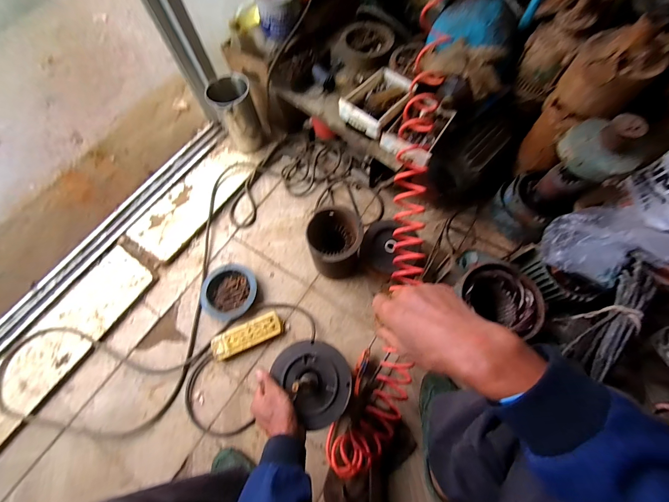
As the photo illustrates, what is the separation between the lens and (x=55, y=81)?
113.1cm

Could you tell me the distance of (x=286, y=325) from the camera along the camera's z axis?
0.806m

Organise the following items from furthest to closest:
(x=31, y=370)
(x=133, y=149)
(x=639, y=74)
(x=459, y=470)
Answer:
(x=133, y=149), (x=31, y=370), (x=639, y=74), (x=459, y=470)

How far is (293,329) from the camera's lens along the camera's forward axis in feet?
2.624

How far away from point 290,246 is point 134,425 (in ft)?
2.026

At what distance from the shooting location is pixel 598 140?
59.6cm

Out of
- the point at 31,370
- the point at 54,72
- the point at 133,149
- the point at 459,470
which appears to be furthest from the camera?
the point at 54,72

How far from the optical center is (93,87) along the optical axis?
1112mm

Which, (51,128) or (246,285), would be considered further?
(51,128)

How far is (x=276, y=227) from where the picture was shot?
931 mm

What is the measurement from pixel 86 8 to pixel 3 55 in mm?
400

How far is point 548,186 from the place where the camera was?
0.736 meters

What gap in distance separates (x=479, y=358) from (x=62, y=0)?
225.2cm

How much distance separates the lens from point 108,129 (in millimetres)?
1029

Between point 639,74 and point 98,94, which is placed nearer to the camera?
point 639,74

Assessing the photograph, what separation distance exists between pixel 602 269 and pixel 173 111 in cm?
141.2

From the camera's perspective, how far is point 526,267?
2.312 ft

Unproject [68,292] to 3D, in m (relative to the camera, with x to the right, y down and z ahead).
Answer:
(-0.808, 0.126, 0.878)

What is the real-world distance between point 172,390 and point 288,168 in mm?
751

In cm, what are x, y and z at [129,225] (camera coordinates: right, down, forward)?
(-67.2, -8.3, 94.4)

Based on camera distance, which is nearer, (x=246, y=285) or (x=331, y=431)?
(x=331, y=431)

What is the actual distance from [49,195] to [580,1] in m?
1.576

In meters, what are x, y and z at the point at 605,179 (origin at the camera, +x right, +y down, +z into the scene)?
(0.562, -0.148, 0.598)
